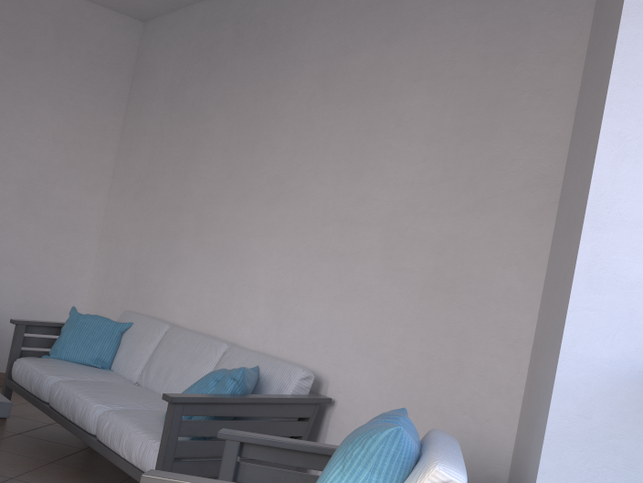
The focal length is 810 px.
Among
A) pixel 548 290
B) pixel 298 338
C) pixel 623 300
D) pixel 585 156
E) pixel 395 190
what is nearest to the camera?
pixel 623 300

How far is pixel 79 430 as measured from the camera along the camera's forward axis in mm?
3834

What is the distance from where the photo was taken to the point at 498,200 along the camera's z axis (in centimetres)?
314

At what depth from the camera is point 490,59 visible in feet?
10.9

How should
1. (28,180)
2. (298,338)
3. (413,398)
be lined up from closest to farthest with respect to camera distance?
(413,398) < (298,338) < (28,180)

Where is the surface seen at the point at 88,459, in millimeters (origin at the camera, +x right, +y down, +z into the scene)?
(-1243, 1160, 4268)

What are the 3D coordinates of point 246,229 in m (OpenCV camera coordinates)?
(-0.42, -0.07, 4.55)

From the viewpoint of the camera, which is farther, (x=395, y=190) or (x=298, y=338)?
(x=298, y=338)

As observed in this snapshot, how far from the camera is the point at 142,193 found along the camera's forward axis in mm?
5741

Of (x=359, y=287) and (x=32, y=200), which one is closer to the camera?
(x=359, y=287)

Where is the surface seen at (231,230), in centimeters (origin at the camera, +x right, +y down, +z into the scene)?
(-52, -6, 467)

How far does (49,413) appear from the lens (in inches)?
164

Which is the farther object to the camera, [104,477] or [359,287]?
[104,477]

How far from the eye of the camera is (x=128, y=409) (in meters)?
3.79

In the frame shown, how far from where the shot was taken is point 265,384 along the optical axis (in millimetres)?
3686

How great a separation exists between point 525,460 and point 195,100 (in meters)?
3.57

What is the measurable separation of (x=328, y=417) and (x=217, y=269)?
137cm

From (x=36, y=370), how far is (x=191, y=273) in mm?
1059

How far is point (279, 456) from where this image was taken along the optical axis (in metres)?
2.65

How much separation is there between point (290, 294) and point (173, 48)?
251 centimetres

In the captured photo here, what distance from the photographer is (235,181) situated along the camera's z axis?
15.6 feet

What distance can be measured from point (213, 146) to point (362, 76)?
1.39m

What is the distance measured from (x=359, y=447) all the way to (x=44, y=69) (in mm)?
4704
